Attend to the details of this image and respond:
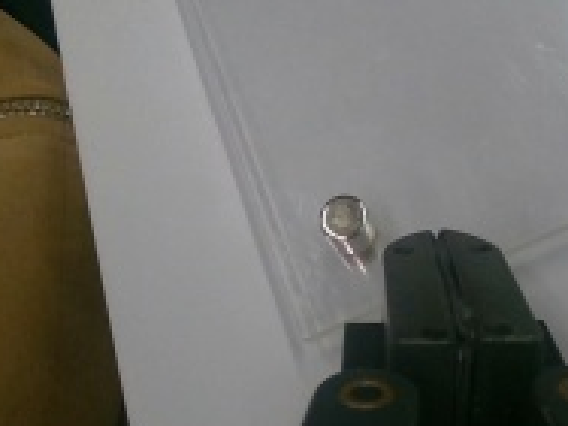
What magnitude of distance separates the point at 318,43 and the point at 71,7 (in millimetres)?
84

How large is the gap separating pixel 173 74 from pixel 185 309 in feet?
0.233

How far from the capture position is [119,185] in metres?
0.193

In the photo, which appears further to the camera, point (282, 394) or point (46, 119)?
point (46, 119)

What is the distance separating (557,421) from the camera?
64 mm

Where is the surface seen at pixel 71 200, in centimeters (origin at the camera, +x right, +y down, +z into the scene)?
(-7.1, -0.4, 23.7)

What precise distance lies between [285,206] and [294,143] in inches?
0.75

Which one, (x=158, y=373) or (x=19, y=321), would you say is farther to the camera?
(x=19, y=321)

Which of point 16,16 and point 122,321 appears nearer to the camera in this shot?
point 122,321

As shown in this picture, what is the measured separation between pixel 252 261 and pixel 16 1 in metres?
0.242

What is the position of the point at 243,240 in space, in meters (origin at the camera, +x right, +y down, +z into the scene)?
(-0.010, 0.007, 0.176)

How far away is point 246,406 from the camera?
16.0 centimetres

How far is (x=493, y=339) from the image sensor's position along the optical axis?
0.076 meters

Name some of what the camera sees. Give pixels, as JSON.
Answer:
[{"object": "plate", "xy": [418, 28]}, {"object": "small metal stud", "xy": [345, 222]}]

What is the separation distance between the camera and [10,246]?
0.743ft

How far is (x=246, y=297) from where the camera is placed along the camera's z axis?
6.73 inches

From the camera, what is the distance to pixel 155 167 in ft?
0.625

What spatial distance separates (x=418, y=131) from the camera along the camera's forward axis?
0.176 metres
